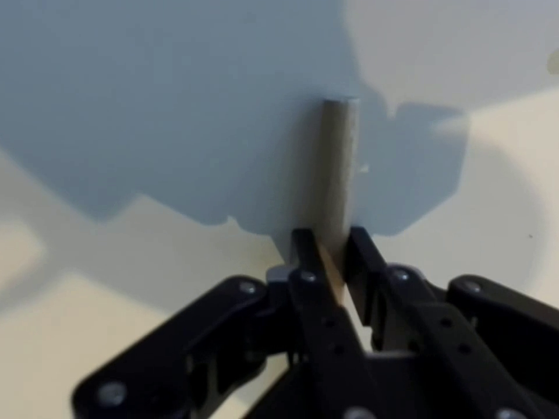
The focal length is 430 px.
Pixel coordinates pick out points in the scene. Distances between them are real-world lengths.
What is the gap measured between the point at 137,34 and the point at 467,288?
0.135 m

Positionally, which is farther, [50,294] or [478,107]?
[50,294]

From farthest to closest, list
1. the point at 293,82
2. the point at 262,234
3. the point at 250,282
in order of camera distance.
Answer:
the point at 262,234, the point at 293,82, the point at 250,282

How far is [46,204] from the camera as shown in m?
0.171

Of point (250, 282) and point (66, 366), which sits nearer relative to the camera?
point (250, 282)

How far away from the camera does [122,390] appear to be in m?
0.081

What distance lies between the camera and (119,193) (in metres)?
0.170

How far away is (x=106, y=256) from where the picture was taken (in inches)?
7.07

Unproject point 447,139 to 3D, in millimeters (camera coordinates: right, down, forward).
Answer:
(62, -26, 162)

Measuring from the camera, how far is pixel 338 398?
0.073m

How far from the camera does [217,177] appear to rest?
16.7 cm

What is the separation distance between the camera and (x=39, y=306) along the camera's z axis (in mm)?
189

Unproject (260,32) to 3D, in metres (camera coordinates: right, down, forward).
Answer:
(-0.007, -0.062, 0.149)

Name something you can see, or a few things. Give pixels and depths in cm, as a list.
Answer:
- short stub [338,162]: 15.6 cm

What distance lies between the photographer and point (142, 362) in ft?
0.292

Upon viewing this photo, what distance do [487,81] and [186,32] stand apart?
0.351 feet

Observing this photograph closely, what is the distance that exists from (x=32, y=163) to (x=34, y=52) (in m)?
0.043

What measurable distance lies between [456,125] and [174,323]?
122mm
